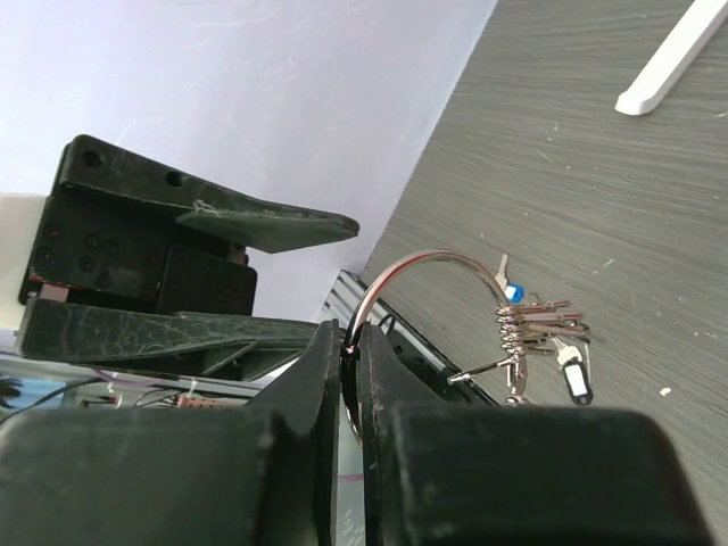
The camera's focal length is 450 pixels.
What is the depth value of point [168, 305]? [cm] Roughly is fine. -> 20
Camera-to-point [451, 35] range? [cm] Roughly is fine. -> 77
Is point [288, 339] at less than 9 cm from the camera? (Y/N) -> N.
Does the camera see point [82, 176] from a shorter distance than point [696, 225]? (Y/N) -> Y.
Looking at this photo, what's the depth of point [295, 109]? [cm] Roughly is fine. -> 71
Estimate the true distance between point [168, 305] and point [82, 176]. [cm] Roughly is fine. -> 6
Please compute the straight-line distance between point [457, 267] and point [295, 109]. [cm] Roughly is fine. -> 36
